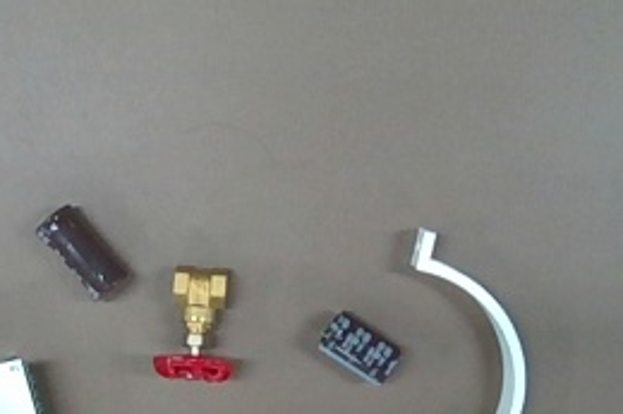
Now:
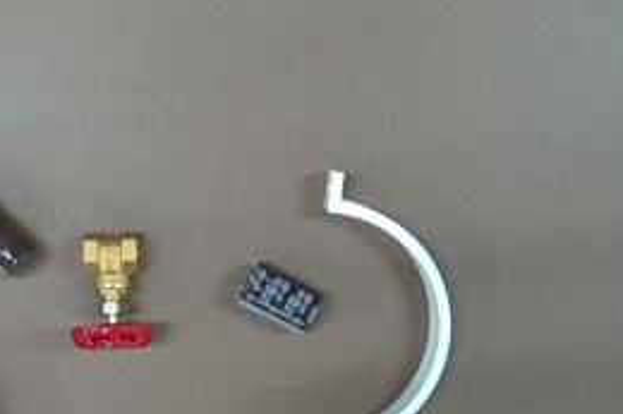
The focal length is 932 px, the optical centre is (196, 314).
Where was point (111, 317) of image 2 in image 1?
[193, 348]
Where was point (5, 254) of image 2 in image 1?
[99, 277]
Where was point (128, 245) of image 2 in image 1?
[217, 281]
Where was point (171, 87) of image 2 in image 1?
[275, 133]
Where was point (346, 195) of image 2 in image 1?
[434, 254]
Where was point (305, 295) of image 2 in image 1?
[385, 348]
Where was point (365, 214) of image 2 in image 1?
[451, 275]
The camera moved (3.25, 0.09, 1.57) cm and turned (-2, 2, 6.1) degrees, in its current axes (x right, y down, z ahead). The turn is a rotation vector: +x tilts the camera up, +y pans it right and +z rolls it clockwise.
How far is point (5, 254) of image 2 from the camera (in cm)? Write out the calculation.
In image 1: (99, 277)
Lens distortion: small
Without the rotation = (99, 277) rotated by (2, -2, -6.1) degrees = (61, 257)
Shift in x = 61 - 5 = 56 px
Pixels from centre = 61 - 196 = -135 px
Depth = (focal length · move right - pixels from centre · move ahead) / shift = (932 · 3.25 - (-135) · 1.57) / 56 = (3029 - (-211.95)) / 56 = 3240.95 / 56 = 57.9 cm
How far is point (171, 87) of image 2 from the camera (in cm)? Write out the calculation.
In image 1: (275, 133)
Lens distortion: small
Without the rotation = (275, 133) rotated by (2, -2, -6.1) degrees = (221, 94)
Shift in x = 221 - 171 = 50 px
Pixels from centre = 221 - 196 = 25 px
Depth = (focal length · move right - pixels from centre · move ahead) / shift = (932 · 3.25 - 25 · 1.57) / 50 = (3029 - 39.25) / 50 = 2989.75 / 50 = 59.8 cm
